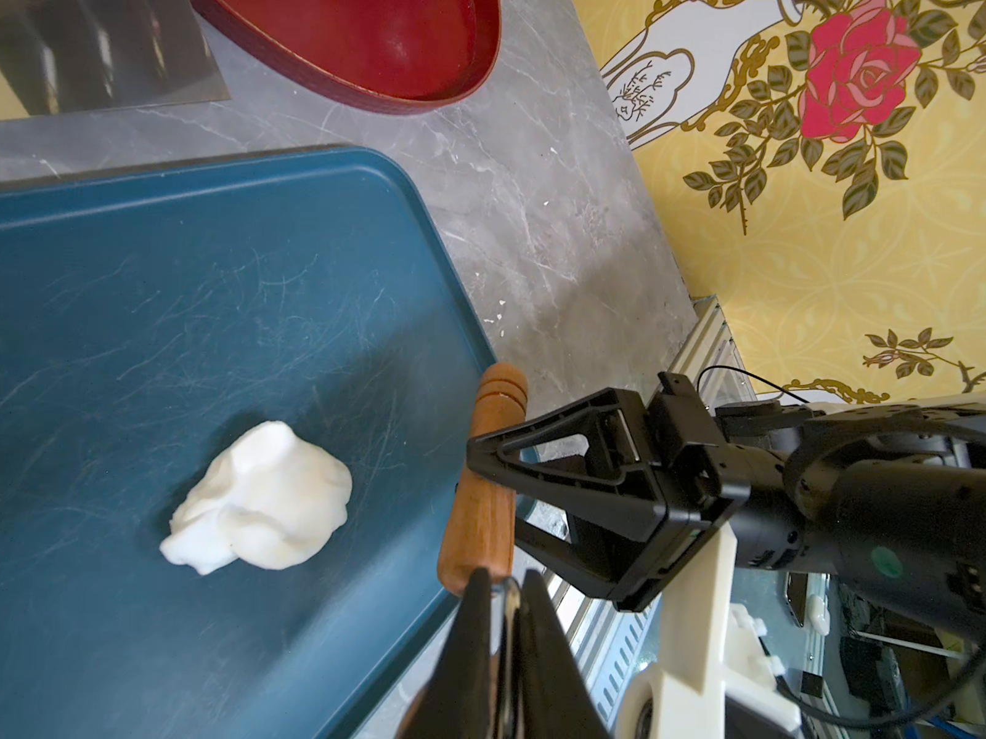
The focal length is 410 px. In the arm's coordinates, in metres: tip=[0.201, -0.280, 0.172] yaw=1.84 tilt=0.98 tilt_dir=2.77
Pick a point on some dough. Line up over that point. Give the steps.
Dough: pixel (260, 496)
Where the gripper would land: (302, 530)
Gap right in the picture: about -0.020 m
Gap up in the picture: about 0.015 m
Picture right, in the arm's axes = (cos(yaw), sin(yaw)) = (cos(1.84), sin(1.84)) = (-0.266, 0.964)
Picture up, in the arm's axes = (-sin(yaw), cos(yaw)) = (-0.964, -0.266)
Move = gap right * picture right + gap up * picture up = -0.020 * (-0.266, 0.964) + 0.015 * (-0.964, -0.266) = (-0.009, -0.023) m
Target = tip + move = (0.201, -0.280) + (-0.009, -0.023) = (0.192, -0.303) m
Length of the move = sqrt((-0.009)^2 + (-0.023)^2) = 0.025 m
Already lined up (within 0.02 m)? 0.025 >= 0.02, so no
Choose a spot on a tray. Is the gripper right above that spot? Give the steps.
Tray: pixel (97, 288)
Where the gripper would land: (302, 530)
Gap right in the picture: about -0.091 m
Gap up in the picture: about 0.100 m
Picture right, in the arm's axes = (cos(yaw), sin(yaw)) = (cos(1.84), sin(1.84)) = (-0.266, 0.964)
Picture up, in the arm's axes = (-sin(yaw), cos(yaw)) = (-0.964, -0.266)
Move = gap right * picture right + gap up * picture up = -0.091 * (-0.266, 0.964) + 0.100 * (-0.964, -0.266) = (-0.072, -0.114) m
Target = tip + move = (0.201, -0.280) + (-0.072, -0.114) = (0.129, -0.394) m
Length of the move = sqrt((-0.072)^2 + (-0.114)^2) = 0.135 m
Lined up (within 0.02 m)? 0.135 >= 0.02, so no
